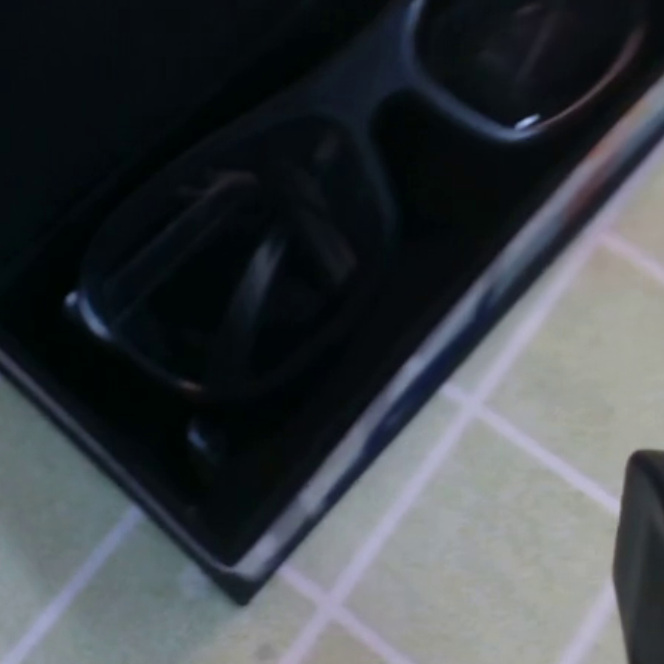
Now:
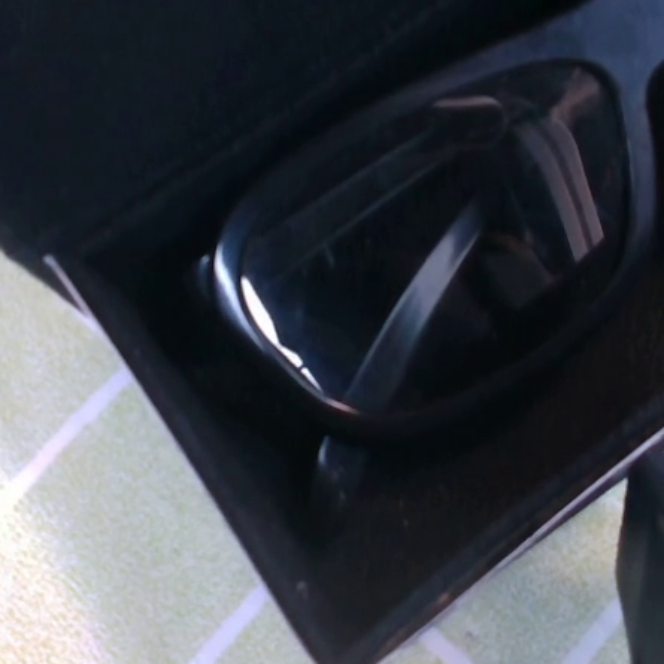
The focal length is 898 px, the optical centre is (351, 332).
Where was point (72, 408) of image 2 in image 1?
out of view
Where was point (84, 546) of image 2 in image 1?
out of view
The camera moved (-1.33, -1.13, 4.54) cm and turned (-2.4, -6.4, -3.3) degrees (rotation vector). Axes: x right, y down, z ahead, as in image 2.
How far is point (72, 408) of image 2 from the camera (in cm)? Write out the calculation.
Same point in image 1: out of view, so can't triangulate
Depth ≈ 14.9 cm
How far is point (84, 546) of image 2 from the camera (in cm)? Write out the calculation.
Same point in image 1: out of view, so can't triangulate
Depth ≈ 14.3 cm
